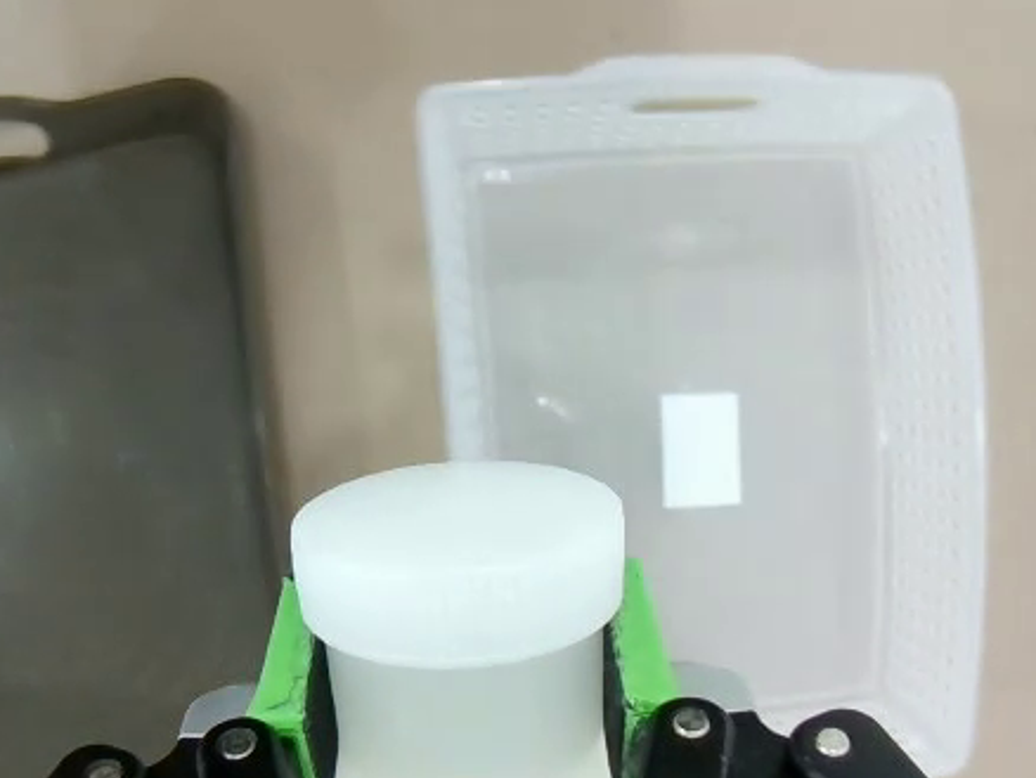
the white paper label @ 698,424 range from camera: 37.7cm
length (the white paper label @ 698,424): 5.1cm
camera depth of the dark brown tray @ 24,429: 38.2cm
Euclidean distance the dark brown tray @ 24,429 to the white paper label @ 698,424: 32.1cm
